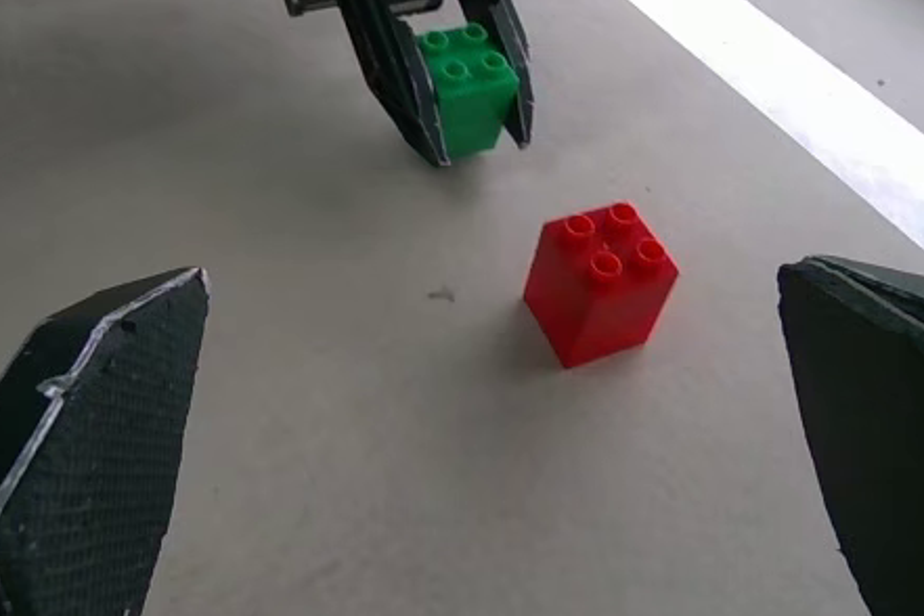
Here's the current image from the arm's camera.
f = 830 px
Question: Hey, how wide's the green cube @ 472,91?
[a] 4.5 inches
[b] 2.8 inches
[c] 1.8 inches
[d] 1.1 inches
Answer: [d]

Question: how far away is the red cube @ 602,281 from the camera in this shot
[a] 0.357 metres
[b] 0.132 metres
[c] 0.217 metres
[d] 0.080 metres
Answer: [c]

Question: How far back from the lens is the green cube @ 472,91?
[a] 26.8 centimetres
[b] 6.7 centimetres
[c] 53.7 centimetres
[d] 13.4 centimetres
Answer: [a]

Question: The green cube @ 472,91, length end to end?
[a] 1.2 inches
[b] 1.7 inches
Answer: [b]

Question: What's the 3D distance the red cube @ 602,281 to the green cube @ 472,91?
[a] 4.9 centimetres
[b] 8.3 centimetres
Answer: [b]

